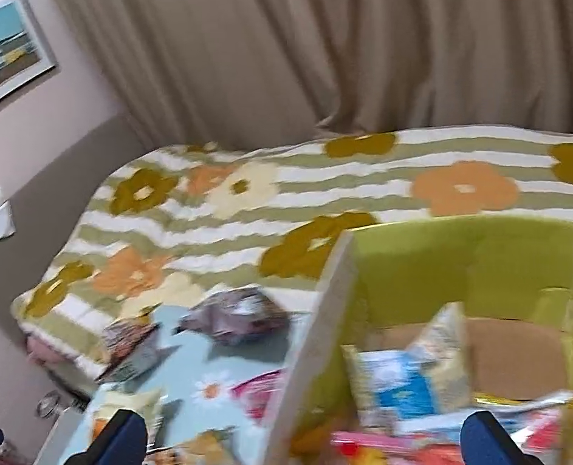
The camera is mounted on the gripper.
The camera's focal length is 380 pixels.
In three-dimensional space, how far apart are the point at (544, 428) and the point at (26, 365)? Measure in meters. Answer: 1.667 meters.
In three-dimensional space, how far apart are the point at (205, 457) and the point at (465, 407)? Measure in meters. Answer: 0.241 meters.
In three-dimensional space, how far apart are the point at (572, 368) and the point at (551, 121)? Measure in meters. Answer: 1.261 meters.
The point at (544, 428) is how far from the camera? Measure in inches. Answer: 6.2 inches.
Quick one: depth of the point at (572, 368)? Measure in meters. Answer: 0.275 meters.
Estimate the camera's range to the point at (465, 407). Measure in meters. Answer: 0.265 meters.
